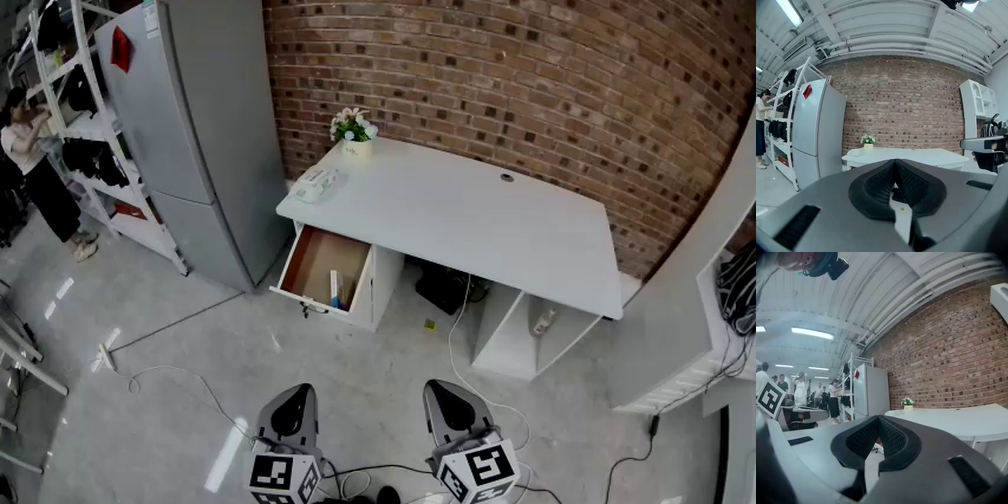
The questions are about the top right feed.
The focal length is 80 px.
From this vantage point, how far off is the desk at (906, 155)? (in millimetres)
Approx. 839 millimetres
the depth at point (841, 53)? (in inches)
Approx. 46.3 inches
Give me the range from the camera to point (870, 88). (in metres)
Approx. 1.288 metres
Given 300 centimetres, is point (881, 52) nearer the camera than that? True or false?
True
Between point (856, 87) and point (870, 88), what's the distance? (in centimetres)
Approx. 25.9 centimetres
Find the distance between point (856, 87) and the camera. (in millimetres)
Approx. 1317 millimetres
